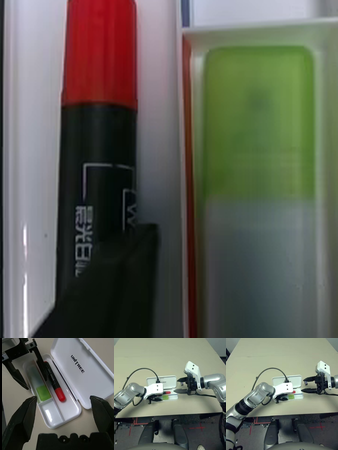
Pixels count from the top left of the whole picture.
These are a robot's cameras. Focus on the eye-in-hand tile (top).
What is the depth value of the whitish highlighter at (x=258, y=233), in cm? 12.7 cm.
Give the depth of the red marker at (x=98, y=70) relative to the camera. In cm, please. 13.8 cm.
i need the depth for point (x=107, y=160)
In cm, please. 13.4 cm.
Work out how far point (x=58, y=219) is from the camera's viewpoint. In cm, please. 13.6 cm.
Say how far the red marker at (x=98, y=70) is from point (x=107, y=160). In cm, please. 2.1 cm.
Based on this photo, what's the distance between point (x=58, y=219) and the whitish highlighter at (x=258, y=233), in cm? 4.6 cm.
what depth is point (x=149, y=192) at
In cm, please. 14.0 cm.
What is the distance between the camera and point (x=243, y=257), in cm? 12.7 cm.
